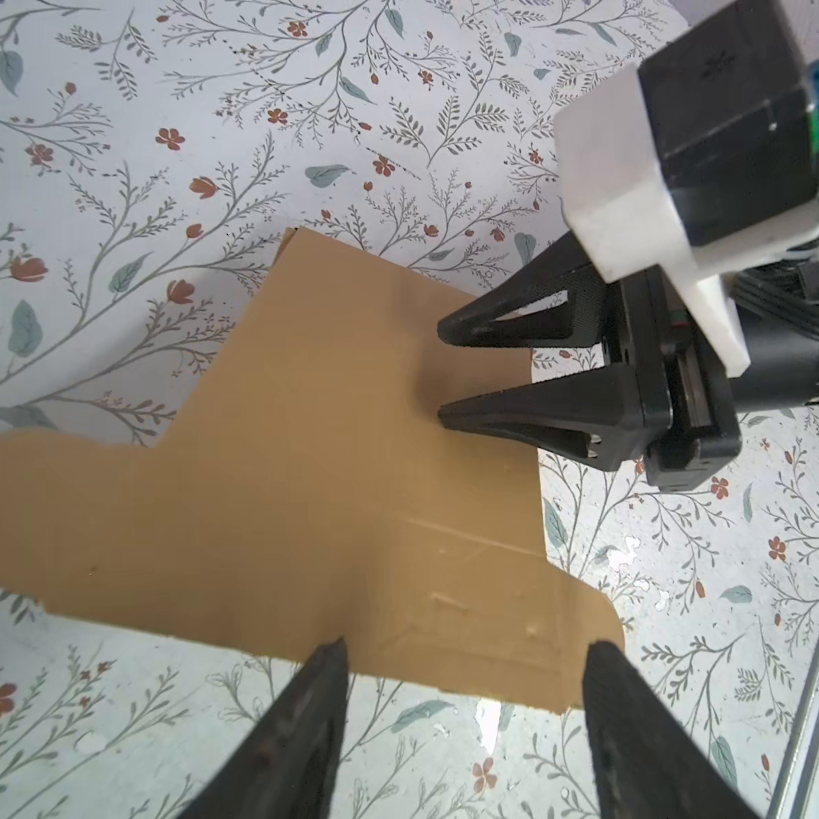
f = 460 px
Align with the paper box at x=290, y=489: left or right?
Confirmed: left.

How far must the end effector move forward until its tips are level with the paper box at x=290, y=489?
0.057m.

